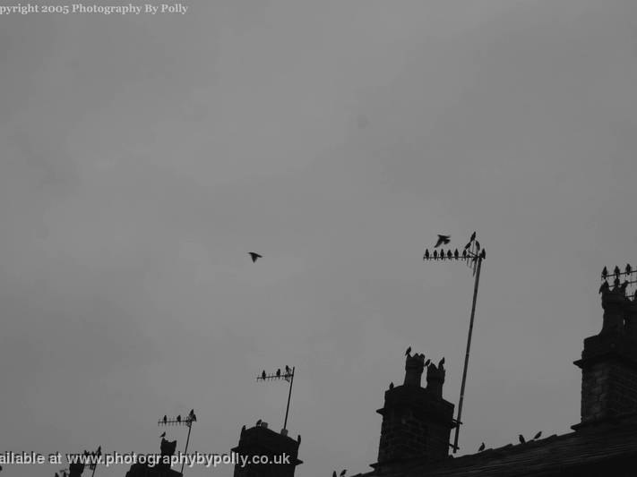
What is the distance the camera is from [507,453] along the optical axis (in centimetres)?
1748

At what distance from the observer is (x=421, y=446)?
21430 mm

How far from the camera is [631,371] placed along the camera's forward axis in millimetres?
18779

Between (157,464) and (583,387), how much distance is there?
13.1 meters

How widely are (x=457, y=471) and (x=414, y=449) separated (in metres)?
4.63

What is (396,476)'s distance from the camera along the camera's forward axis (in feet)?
61.9

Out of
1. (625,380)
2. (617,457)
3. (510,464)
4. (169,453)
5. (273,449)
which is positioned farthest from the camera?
(169,453)

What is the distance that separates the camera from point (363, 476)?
21.0 meters

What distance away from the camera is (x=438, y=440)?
2169 cm

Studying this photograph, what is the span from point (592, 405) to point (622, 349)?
48.0 inches

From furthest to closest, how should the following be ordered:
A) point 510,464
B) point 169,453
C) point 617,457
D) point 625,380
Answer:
point 169,453 > point 625,380 > point 510,464 > point 617,457

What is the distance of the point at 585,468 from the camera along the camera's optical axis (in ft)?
41.2

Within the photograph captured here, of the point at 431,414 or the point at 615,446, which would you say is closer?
the point at 615,446

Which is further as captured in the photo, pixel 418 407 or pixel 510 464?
pixel 418 407

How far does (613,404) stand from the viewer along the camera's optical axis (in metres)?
18.2

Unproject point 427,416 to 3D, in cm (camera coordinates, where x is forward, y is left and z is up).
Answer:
(2171, -237, -386)

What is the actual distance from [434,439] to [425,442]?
0.72ft

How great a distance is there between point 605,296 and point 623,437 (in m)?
5.35

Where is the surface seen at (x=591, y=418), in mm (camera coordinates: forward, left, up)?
(18180, -4961, -3269)

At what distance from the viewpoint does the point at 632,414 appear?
58.0ft

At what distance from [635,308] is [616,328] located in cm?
90

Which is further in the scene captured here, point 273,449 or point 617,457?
point 273,449

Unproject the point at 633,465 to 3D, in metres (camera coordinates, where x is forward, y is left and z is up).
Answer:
(12.06, -3.80, -2.74)
